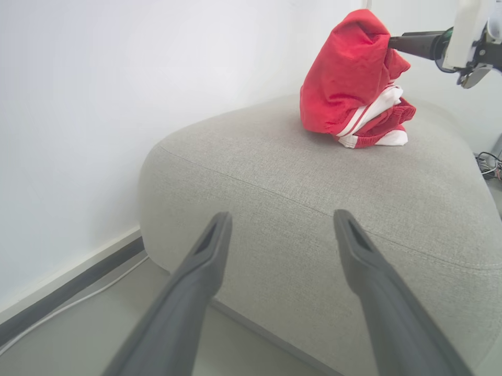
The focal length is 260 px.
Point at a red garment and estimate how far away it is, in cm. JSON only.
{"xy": [355, 108], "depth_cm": 37.0}
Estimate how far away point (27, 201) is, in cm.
40.5
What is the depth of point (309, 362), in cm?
37.8
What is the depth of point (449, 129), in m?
0.603
